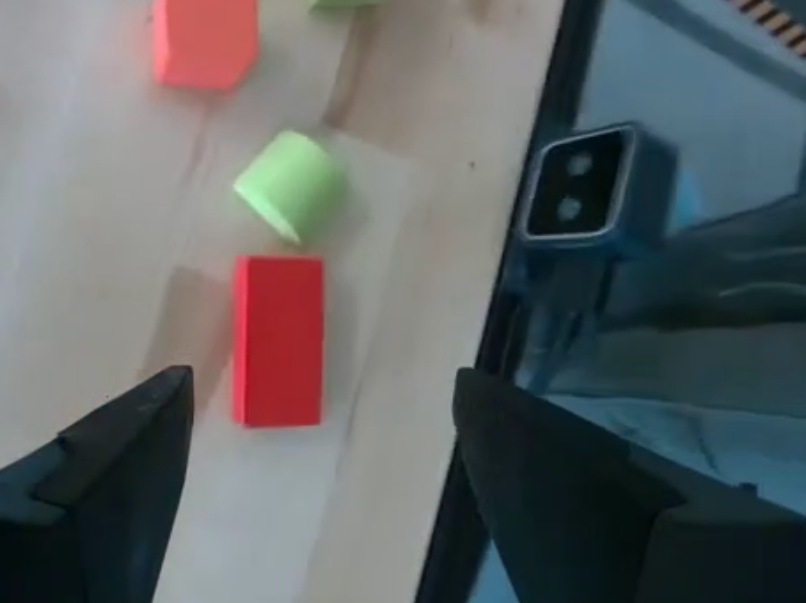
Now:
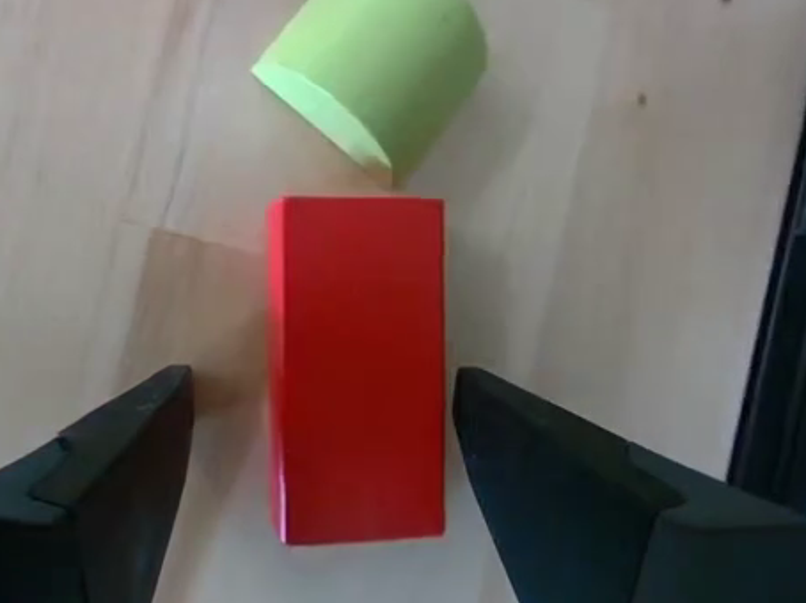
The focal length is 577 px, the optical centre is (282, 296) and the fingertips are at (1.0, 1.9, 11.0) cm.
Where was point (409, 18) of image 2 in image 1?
[311, 175]
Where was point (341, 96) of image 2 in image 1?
[277, 208]
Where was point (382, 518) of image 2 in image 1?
[290, 416]
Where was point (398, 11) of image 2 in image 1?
[306, 171]
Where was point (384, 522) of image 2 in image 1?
[291, 418]
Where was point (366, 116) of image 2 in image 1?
[290, 219]
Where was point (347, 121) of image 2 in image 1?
[280, 220]
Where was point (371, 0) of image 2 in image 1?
[294, 163]
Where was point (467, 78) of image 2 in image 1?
[339, 201]
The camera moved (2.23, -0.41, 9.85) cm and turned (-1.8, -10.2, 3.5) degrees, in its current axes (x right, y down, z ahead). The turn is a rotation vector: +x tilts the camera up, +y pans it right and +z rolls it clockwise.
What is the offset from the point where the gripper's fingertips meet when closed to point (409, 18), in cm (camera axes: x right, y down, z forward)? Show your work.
Match in image 1: (311, 175)
Lens distortion: small
Without the rotation = (311, 175) rotated by (1.8, 10.2, -3.5) degrees = (408, 148)
Shift in y = 148 - 18 = 130 px
Pixels from centre = 148 - 296 = -148 px
Depth = (focal length * move down - pixels from centre * move ahead) / shift = (577 * (-0.41) - (-148) * 9.85) / 130 = (-236.57 - (-1457.8)) / 130 = 1221.23 / 130 = 9.4 cm
Right of the camera = (x - centre x) * depth / focal length = (409 - 282) * 9.4 / 577 = 2.1 cm
Down from the camera = (y - centre y) * depth / focal length = (18 - 296) * 9.4 / 577 = -4.5 cm
Offset = (right, down, depth) - fingertips = (2.1, -4.5, 9.4) - (1.0, 1.9, 11.0) = (1.1, -6.4, -1.6) cm
Would the fingertips close on that exact spot? no
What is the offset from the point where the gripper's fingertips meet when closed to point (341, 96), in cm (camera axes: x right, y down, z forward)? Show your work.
Match in image 1: (277, 208)
Lens distortion: small
Without the rotation = (277, 208) rotated by (1.8, 10.2, -3.5) degrees = (375, 185)
Shift in y = 185 - 96 = 89 px
Pixels from centre = 185 - 296 = -111 px
Depth = (focal length * move down - pixels from centre * move ahead) / shift = (577 * (-0.41) - (-111) * 9.85) / 89 = (-236.57 - (-1093.35)) / 89 = 856.78 / 89 = 9.6 cm
Right of the camera = (x - centre x) * depth / focal length = (341 - 282) * 9.6 / 577 = 1.0 cm
Down from the camera = (y - centre y) * depth / focal length = (96 - 296) * 9.6 / 577 = -3.3 cm
Offset = (right, down, depth) - fingertips = (1.0, -3.3, 9.6) - (1.0, 1.9, 11.0) = (0.0, -5.2, -1.4) cm
Would the fingertips close on that exact spot? no
